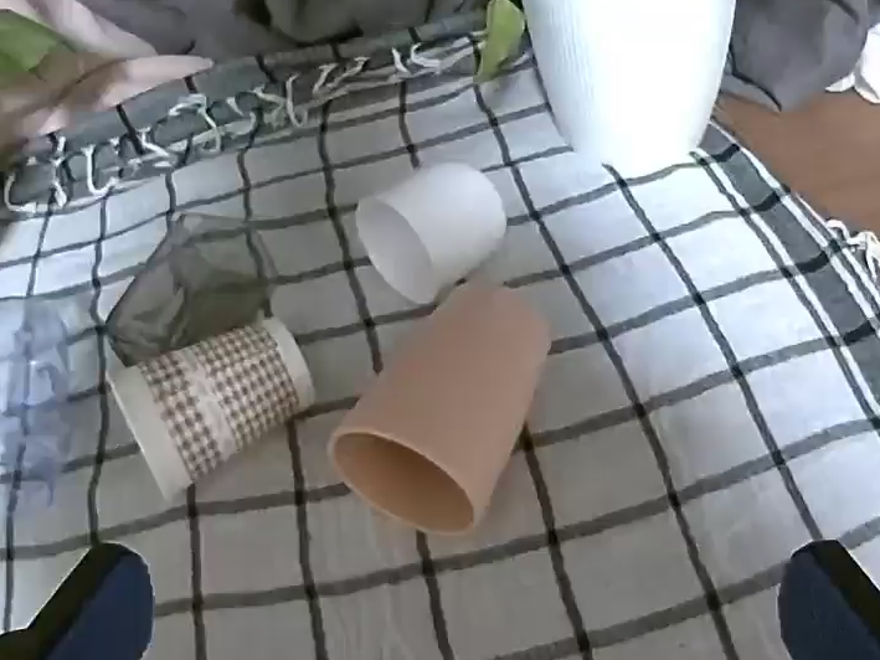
If y grows downward from the top of the photo, does the small white cup located at column 430, row 228 have a bigger y than the peach plastic cup located at column 442, row 402?
1) yes
2) no

2

If the houndstooth-patterned paper cup located at column 212, row 396 were pushed straight away from the small white cup located at column 430, row 228, which way would it move from the camera's view, right or left?
1) right
2) left

2

Counting pixel columns from the left edge, does the houndstooth-patterned paper cup located at column 212, row 396 sit in a lower-numbered column than the peach plastic cup located at column 442, row 402?
1) yes
2) no

1

If you spun the picture half a turn, which of the peach plastic cup located at column 442, row 402 or the small white cup located at column 430, row 228 would sit lower in the frame?
1) the small white cup
2) the peach plastic cup

1

